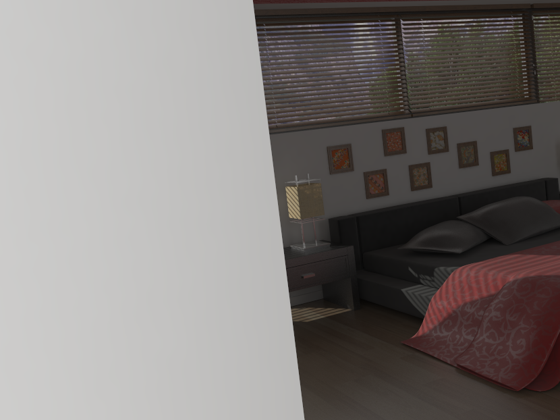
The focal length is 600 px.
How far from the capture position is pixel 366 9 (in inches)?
184

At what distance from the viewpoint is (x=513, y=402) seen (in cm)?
240

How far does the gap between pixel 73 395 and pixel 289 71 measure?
420cm

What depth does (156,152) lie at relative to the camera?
42 centimetres

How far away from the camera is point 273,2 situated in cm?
415

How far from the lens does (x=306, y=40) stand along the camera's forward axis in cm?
454

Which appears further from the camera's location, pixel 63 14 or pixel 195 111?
pixel 195 111

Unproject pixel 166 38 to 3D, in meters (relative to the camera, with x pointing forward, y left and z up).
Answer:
(0.42, 0.08, 0.12)

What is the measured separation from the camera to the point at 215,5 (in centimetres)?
44

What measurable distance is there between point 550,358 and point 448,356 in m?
0.48

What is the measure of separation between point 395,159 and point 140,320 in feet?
13.9

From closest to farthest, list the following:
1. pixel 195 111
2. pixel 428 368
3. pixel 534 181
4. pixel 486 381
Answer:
pixel 195 111
pixel 486 381
pixel 428 368
pixel 534 181

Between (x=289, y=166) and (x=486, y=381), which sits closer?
(x=486, y=381)

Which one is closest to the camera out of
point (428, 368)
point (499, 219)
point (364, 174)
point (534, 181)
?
point (428, 368)

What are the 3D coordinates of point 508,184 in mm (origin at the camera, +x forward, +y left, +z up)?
(4887, -1852, 206)

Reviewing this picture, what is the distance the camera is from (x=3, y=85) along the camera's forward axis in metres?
0.38

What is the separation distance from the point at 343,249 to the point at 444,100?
202 cm

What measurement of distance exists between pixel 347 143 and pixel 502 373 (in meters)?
2.16

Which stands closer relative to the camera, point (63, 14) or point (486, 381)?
point (63, 14)

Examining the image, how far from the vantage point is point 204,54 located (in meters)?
0.44

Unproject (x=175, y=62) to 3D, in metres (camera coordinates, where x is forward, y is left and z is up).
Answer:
(0.43, 0.08, 0.11)

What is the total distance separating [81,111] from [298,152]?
3.80 m

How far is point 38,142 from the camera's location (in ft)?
1.28
